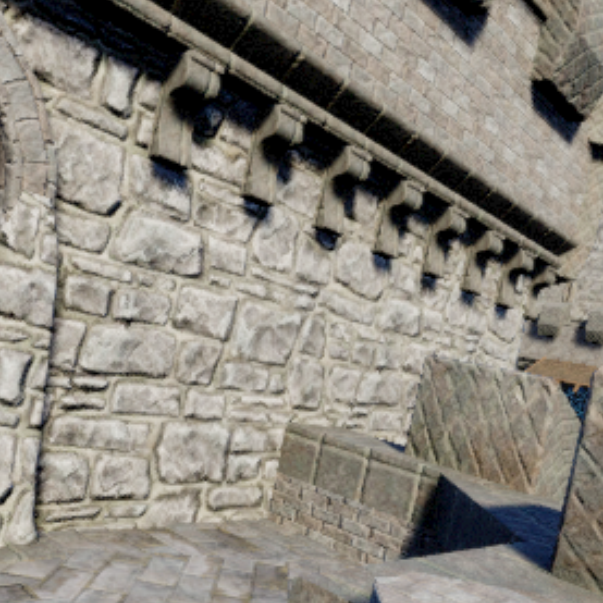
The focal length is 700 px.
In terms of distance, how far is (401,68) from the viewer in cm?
744

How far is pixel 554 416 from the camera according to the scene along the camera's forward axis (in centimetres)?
572

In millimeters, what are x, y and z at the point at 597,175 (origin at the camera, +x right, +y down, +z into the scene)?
(4708, -1949, 11018)

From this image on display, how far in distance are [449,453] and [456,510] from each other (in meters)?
1.06

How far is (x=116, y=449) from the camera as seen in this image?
19.3ft

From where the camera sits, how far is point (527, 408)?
5794mm

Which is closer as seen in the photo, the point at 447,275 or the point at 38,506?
the point at 38,506

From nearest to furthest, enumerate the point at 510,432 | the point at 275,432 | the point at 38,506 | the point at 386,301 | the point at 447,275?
the point at 38,506
the point at 510,432
the point at 275,432
the point at 386,301
the point at 447,275

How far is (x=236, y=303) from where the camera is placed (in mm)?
6651

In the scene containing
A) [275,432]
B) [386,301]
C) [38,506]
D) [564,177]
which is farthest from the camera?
[564,177]

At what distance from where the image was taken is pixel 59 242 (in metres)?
5.39

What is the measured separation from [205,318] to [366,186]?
8.38ft

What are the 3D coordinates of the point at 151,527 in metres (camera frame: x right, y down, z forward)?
(-1.34, 2.06, 6.18)

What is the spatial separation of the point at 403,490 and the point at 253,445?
166 centimetres

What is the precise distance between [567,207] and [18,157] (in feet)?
27.0

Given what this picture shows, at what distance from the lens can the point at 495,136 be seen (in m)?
8.89

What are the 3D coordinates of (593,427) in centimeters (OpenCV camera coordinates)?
(132, 58, 303)

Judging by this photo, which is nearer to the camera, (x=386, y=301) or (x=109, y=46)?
(x=109, y=46)

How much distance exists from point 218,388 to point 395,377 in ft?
9.13

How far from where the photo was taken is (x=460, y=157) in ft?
27.2

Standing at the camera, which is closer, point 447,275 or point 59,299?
point 59,299

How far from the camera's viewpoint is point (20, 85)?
497 centimetres

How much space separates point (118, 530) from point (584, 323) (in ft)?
130
